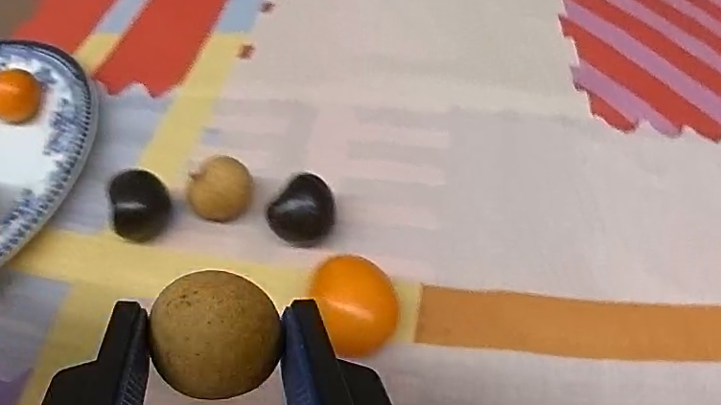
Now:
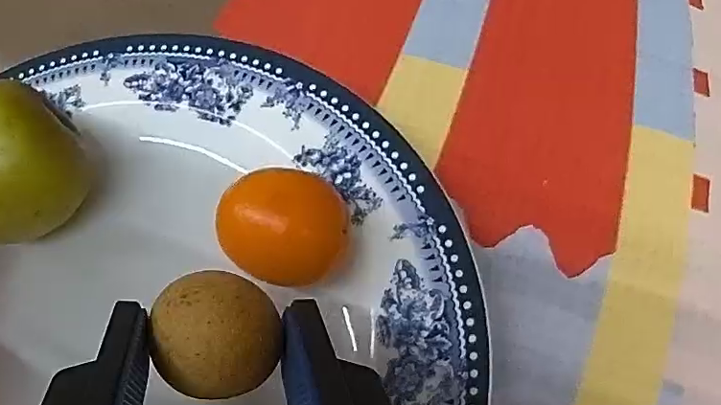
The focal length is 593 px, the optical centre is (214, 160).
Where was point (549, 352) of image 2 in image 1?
[137, 126]
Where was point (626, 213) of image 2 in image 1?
[193, 69]
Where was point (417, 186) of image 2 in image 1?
[73, 71]
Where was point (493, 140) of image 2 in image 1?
[126, 57]
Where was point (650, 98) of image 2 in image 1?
[226, 21]
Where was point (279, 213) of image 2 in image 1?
[4, 82]
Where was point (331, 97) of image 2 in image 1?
[43, 50]
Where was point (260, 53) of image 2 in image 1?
[16, 42]
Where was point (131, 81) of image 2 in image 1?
out of view
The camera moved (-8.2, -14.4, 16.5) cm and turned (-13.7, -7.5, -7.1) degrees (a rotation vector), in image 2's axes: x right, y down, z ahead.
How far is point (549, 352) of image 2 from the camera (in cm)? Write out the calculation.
Match in image 1: (137, 126)
Lens distortion: too large to triangulate
Estimated depth ≈ 13.3 cm
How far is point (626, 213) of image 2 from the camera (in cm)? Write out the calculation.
Match in image 1: (193, 69)
Lens distortion: too large to triangulate
Estimated depth ≈ 14.7 cm
